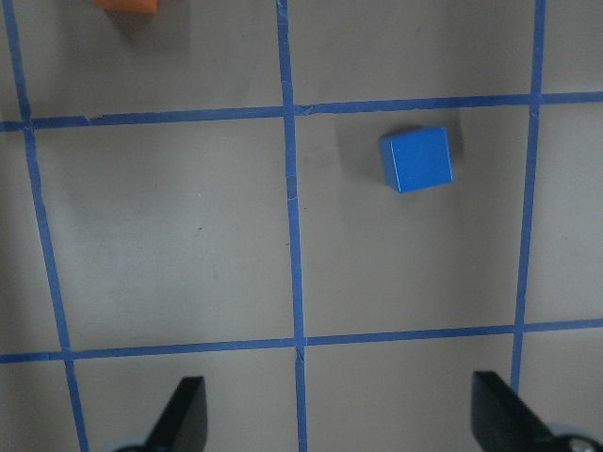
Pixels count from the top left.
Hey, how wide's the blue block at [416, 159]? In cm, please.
5.9 centimetres

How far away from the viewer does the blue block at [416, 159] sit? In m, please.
0.380 metres

